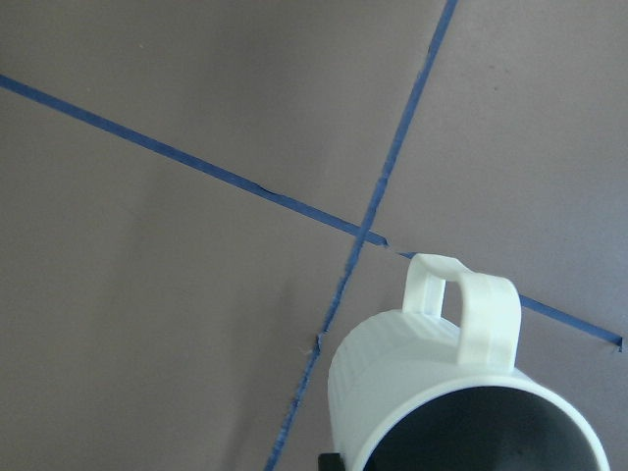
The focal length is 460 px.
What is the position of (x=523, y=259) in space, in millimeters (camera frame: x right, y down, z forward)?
(213, 22, 466)

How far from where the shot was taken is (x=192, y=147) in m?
0.422

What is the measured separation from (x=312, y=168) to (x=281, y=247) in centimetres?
8.2

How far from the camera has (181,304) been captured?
16.73 inches

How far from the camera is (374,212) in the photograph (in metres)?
0.445

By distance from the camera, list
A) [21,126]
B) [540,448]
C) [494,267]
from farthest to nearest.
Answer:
[494,267]
[21,126]
[540,448]

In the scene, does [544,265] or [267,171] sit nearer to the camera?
[267,171]

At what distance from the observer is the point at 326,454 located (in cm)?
16.4

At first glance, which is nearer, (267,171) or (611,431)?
(267,171)

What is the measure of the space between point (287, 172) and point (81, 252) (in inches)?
7.89

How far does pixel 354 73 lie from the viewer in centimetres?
43.8

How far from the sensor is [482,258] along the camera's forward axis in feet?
1.510

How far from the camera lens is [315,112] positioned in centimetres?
43.5

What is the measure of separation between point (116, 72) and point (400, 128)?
269 mm

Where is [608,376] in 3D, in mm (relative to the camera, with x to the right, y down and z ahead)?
(312, 147, 482)

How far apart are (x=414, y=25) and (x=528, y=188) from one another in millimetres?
199

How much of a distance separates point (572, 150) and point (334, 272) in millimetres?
276

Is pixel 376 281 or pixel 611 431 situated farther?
pixel 611 431

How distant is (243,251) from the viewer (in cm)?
43.1

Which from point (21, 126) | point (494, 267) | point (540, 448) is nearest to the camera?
point (540, 448)

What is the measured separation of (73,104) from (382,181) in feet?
0.958

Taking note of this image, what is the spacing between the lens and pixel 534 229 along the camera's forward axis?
466 mm

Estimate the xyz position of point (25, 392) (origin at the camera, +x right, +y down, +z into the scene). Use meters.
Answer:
(-0.261, 0.139, 0.410)
